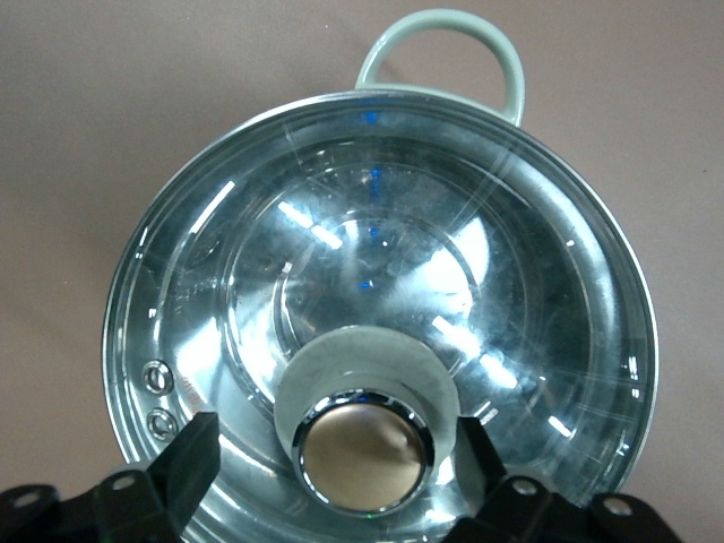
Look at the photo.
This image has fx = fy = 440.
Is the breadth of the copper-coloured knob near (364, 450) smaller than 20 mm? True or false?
false
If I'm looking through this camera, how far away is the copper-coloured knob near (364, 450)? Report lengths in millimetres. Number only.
141
